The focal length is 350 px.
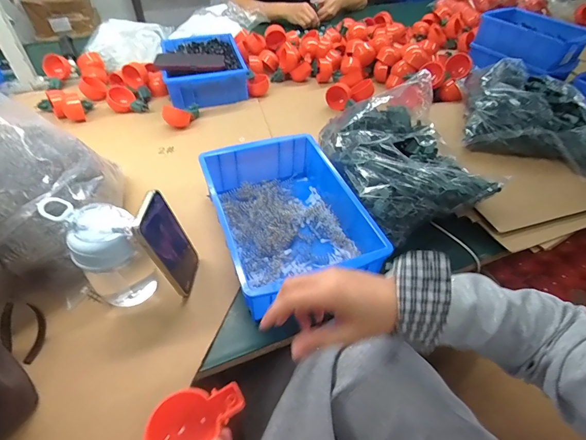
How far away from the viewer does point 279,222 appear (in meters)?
0.571

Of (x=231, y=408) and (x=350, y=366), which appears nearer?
(x=231, y=408)

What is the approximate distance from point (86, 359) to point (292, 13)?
1270mm

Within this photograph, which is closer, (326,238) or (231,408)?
(231,408)

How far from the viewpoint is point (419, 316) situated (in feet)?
1.039

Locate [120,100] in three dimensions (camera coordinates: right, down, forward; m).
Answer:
(-0.441, -0.306, 0.895)

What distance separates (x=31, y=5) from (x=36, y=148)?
2.028 metres

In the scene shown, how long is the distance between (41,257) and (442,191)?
22.27 inches

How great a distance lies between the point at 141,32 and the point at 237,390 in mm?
1100

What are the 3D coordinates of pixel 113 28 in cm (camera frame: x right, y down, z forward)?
(-57.4, -61.0, 111.7)

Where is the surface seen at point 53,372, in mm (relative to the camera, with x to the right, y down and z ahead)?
(-292, 186, 427)

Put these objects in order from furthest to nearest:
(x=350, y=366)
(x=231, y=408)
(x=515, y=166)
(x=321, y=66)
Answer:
1. (x=321, y=66)
2. (x=515, y=166)
3. (x=350, y=366)
4. (x=231, y=408)

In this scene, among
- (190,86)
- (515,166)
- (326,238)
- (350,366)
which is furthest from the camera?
(190,86)

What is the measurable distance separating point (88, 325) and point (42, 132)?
0.912 ft

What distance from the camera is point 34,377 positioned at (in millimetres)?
422

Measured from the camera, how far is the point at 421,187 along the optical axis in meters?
0.540

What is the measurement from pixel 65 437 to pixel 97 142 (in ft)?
1.925

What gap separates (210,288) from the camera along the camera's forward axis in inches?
20.10

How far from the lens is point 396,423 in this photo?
397mm

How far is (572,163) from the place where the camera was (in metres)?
0.703

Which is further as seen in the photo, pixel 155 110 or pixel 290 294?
pixel 155 110

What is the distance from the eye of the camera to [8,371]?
36.7 centimetres

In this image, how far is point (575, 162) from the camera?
2.295 ft
